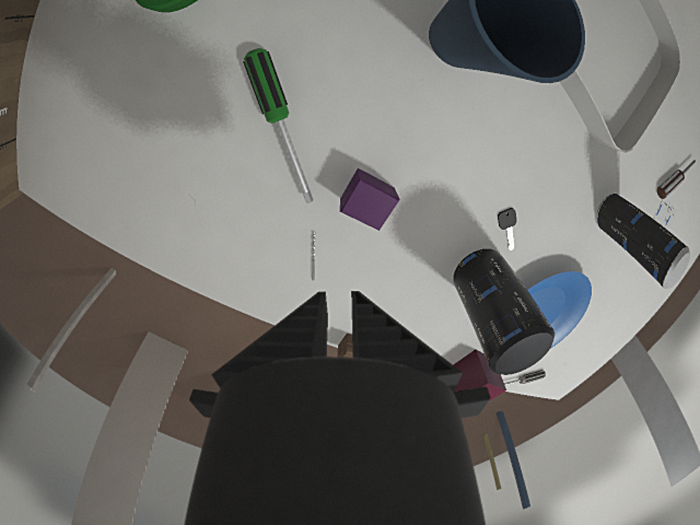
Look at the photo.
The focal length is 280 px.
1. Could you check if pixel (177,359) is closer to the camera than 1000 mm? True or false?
False.
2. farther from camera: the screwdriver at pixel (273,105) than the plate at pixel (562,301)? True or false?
False.
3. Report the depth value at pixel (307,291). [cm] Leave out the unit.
30.6
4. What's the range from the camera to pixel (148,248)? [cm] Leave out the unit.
26.8
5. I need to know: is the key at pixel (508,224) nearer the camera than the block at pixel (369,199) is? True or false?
False.
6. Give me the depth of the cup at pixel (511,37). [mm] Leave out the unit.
127
